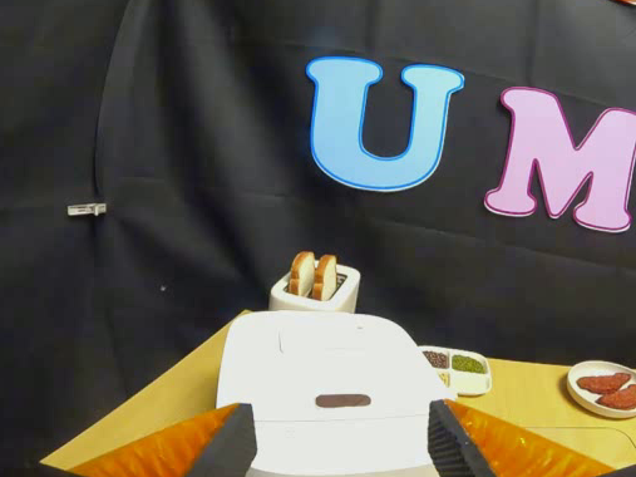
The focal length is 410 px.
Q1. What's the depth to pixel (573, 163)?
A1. ~704 millimeters

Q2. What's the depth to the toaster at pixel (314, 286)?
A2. ~688 millimeters

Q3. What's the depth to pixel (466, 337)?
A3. ~836 millimeters

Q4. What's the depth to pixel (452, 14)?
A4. ~696 millimeters

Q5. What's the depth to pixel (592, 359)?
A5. ~774 millimeters

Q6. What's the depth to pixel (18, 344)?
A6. ~683 millimeters

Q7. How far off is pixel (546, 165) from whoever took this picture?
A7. ~722 millimeters

